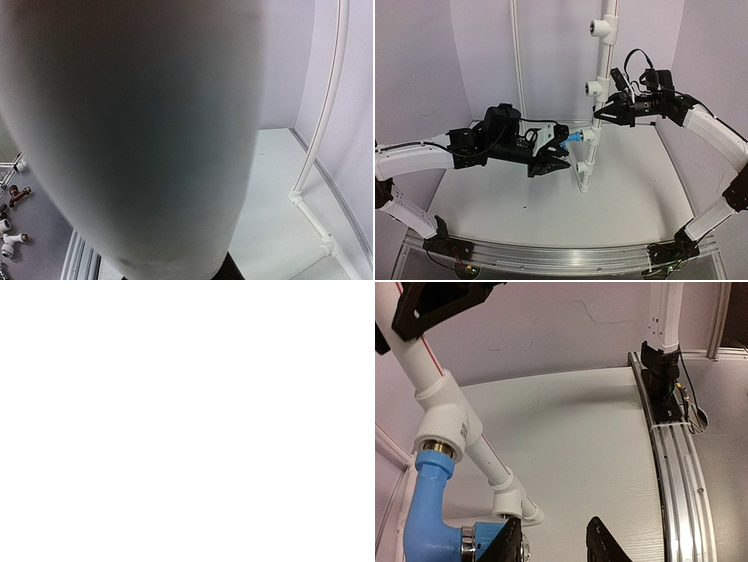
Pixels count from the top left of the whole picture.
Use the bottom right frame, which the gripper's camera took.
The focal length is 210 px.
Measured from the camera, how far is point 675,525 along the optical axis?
30.1 cm

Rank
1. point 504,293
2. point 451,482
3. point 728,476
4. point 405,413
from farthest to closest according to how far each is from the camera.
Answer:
point 405,413 → point 504,293 → point 451,482 → point 728,476

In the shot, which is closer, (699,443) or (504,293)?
(699,443)

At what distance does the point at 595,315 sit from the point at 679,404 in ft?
1.13

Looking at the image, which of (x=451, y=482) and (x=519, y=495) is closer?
(x=519, y=495)

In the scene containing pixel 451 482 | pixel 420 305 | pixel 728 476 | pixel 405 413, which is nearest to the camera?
pixel 420 305

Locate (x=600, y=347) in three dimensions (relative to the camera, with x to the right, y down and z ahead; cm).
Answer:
(12.8, -23.8, 62.3)

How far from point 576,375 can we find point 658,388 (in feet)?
0.88

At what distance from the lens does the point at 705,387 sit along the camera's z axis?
49.3 centimetres

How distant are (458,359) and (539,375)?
0.32 m

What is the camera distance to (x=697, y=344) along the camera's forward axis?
566 millimetres

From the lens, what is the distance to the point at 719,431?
0.40 m

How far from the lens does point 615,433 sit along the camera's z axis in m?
0.47

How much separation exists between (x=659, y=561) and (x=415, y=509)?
369mm

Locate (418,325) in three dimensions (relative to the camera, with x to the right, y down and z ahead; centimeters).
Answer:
(-8.6, -5.7, 9.3)

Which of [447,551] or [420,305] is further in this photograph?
[420,305]

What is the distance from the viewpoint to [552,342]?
2.047 feet

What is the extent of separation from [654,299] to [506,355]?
1.672 feet

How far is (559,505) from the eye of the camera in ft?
1.27

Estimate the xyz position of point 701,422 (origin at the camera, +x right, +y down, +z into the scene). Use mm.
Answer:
(341, 2, 425)

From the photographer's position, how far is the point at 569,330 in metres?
0.59

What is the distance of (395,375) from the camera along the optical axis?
1.747 feet

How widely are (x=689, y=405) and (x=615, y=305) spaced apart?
346 millimetres
